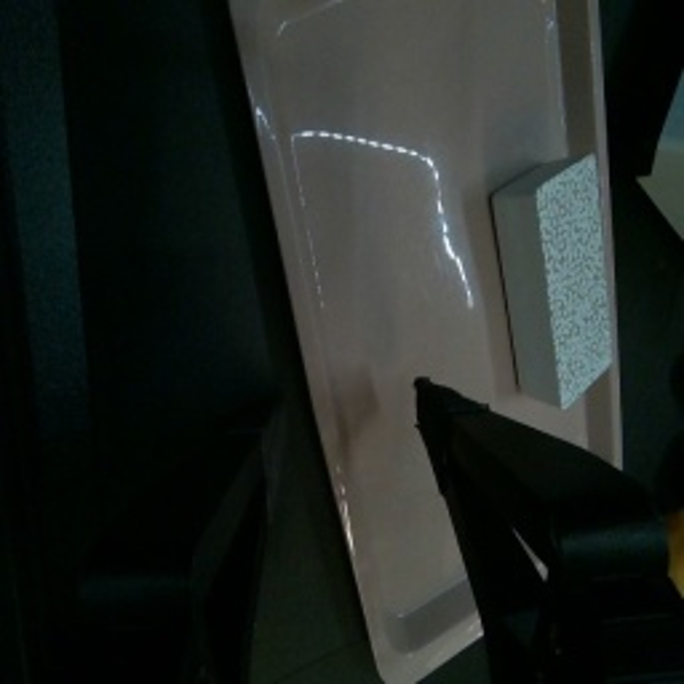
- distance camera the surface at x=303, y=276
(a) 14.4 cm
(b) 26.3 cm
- a
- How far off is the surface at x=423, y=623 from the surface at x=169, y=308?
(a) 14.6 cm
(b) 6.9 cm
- a
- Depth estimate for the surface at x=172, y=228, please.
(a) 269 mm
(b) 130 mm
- b
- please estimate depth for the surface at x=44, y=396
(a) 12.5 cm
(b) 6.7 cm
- a
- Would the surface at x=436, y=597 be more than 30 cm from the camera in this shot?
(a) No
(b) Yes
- a
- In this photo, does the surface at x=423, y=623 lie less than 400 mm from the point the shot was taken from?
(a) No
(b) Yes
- b
